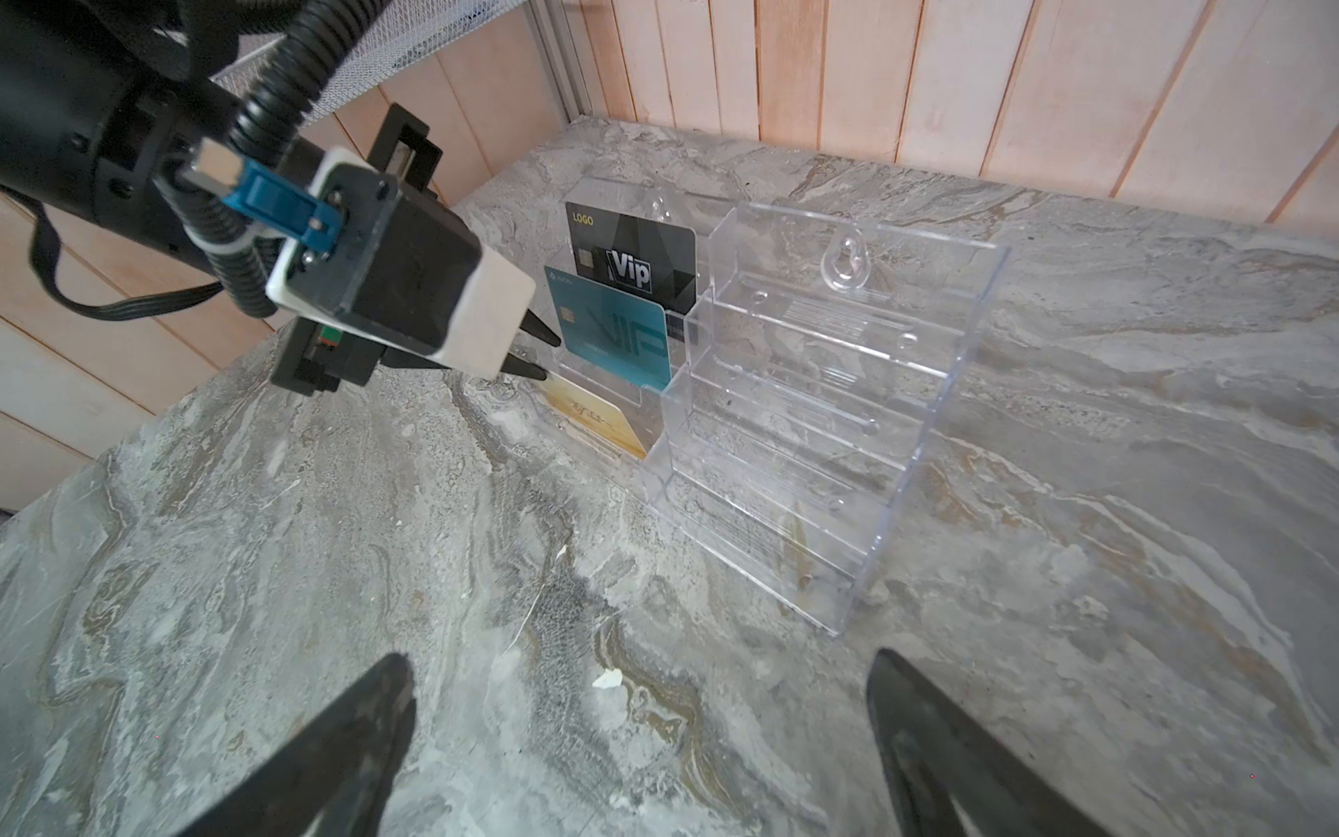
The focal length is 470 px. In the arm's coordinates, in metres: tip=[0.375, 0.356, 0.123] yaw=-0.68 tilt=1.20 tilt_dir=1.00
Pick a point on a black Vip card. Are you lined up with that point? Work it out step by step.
Black Vip card: pixel (634, 254)
Where the gripper would land, going straight down: (711, 754)
Offset right in the picture ≈ -0.005 m
Offset up in the picture ≈ 0.183 m
Picture right, in the arm's axes = (cos(yaw), sin(yaw)) = (cos(-0.68), sin(-0.68)) = (0.778, -0.629)
Picture up, in the arm's axes = (-sin(yaw), cos(yaw)) = (0.629, 0.778)
Move = offset right × picture right + offset up × picture up = -0.005 × (0.778, -0.629) + 0.183 × (0.629, 0.778) = (0.111, 0.146) m
New position = tip + move = (0.375, 0.356) + (0.111, 0.146) = (0.486, 0.502) m
Distance to move = √(0.111² + 0.146²) = 0.183 m
Lined up (within 0.02 m)? 0.183 ≥ 0.02, so no
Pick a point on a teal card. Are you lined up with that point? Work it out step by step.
Teal card: pixel (611, 323)
Where the gripper would land, going straight down: (711, 754)
Offset right in the picture ≈ -0.026 m
Offset up in the picture ≈ 0.168 m
Picture right, in the arm's axes = (cos(yaw), sin(yaw)) = (cos(-0.68), sin(-0.68)) = (0.778, -0.629)
Picture up, in the arm's axes = (-sin(yaw), cos(yaw)) = (0.629, 0.778)
Move = offset right × picture right + offset up × picture up = -0.026 × (0.778, -0.629) + 0.168 × (0.629, 0.778) = (0.085, 0.147) m
New position = tip + move = (0.375, 0.356) + (0.085, 0.147) = (0.460, 0.503) m
Distance to move = √(0.085² + 0.147²) = 0.170 m
Lined up (within 0.02 m)? 0.170 ≥ 0.02, so no
